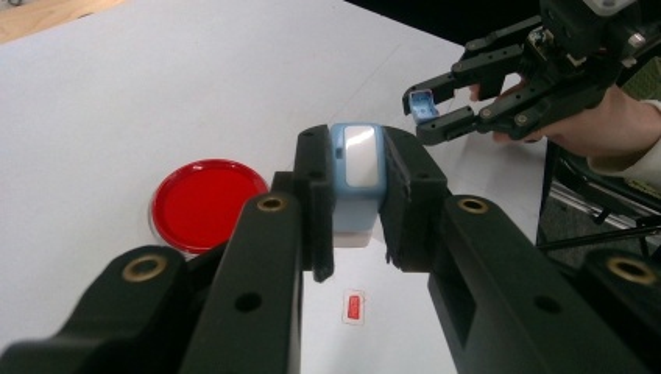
(1) What's the range from the camera to point [127, 144]?
Solution: 262 millimetres.
(2) Point [103, 251] and point [392, 39]: how much farther off is the second one?
Solution: 234 millimetres.
(3) What is the direct line distance between point [167, 201] and point [392, 39]?
Solution: 353 millimetres.
(4) closer to camera: point [47, 318] or point [209, 91]?
Solution: Point [47, 318].
(5) Along the viewing direction, how far away is point [150, 91]?
Solution: 304 millimetres.
(6) What is the distance between the camera and point [167, 201]?
Solution: 221 millimetres.
